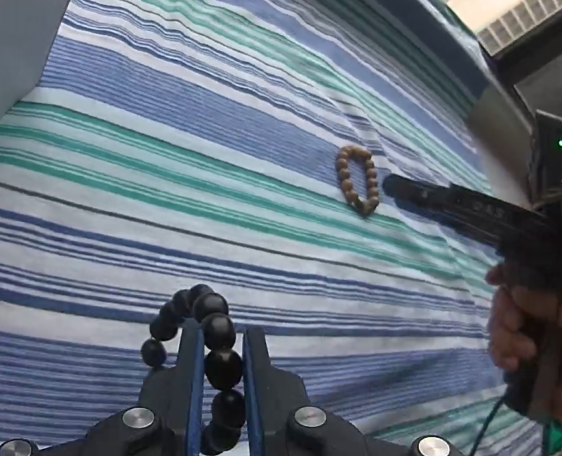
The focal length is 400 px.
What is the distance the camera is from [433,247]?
1.307ft

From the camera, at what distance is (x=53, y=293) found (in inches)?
5.93

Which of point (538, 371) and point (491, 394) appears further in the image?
point (491, 394)

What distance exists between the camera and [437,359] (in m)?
0.330

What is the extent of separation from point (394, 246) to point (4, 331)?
0.301 metres

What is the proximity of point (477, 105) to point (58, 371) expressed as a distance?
0.830m

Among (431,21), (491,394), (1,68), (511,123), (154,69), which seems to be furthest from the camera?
(511,123)

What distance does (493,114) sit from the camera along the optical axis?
76.5 centimetres

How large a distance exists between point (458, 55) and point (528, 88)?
504mm

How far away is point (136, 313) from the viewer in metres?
0.174

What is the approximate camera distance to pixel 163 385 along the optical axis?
88mm

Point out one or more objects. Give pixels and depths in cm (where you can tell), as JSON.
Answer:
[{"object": "black bead bracelet", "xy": [217, 347]}, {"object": "striped cloth", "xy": [158, 171], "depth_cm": 21.4}]

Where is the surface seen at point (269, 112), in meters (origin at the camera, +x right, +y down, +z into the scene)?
(-0.008, -0.089, 0.303)

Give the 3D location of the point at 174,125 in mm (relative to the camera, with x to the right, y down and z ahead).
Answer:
(-64, -63, 235)

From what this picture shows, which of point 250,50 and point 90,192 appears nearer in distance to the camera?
point 90,192

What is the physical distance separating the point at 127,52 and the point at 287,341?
0.685 feet

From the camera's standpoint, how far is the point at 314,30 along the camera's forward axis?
0.427 m

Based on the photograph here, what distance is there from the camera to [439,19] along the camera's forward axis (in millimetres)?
557
